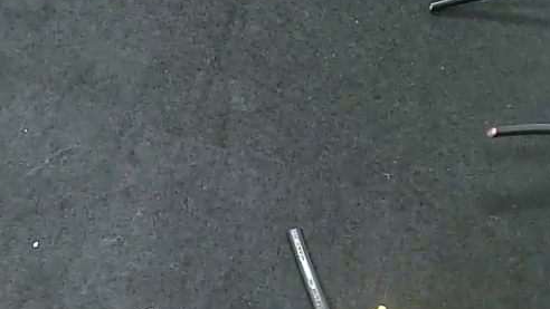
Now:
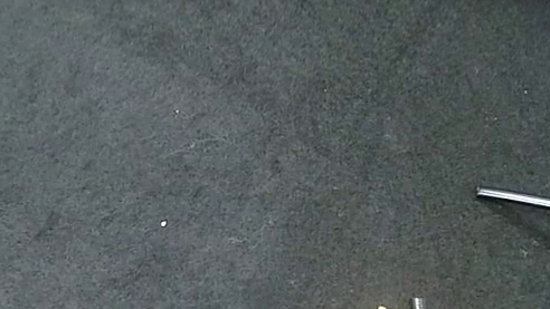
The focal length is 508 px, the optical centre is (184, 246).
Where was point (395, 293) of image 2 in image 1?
[274, 248]
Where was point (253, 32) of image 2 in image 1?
[84, 33]
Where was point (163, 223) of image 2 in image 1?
[35, 244]
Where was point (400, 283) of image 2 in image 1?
[277, 238]
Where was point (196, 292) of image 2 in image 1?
[81, 302]
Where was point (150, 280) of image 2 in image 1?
[34, 303]
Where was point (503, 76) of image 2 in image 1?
[333, 11]
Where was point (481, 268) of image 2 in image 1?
[349, 201]
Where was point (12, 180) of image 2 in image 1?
out of view
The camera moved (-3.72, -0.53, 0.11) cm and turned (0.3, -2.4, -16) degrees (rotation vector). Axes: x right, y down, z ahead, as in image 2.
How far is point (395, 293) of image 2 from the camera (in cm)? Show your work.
In image 1: (274, 248)
Lens distortion: small
With the camera's turn undone = (274, 248) rotated by (-0.3, 2.4, 16) degrees = (291, 279)
Shift in x = 291 - 395 = -104 px
Pixels from centre = 291 - 184 = 107 px
Depth = (focal length · move right - pixels from centre · move ahead) / shift = (508 · (-3.72) - 107 · 0.11) / (-104) = (-1889.76 - 11.77) / (-104) = -1901.53 / (-104) = 18.3 cm
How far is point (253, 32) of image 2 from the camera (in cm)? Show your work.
In image 1: (84, 33)
Lens distortion: small
With the camera's turn undone = (84, 33) rotated by (-0.3, 2.4, 16) degrees = (167, 21)
Shift in x = 167 - 253 = -86 px
Pixels from centre = 167 - 184 = -17 px
Depth = (focal length · move right - pixels from centre · move ahead) / shift = (508 · (-3.72) - (-17) · 0.11) / (-86) = (-1889.76 - (-1.87)) / (-86) = -1887.89 / (-86) = 22.0 cm
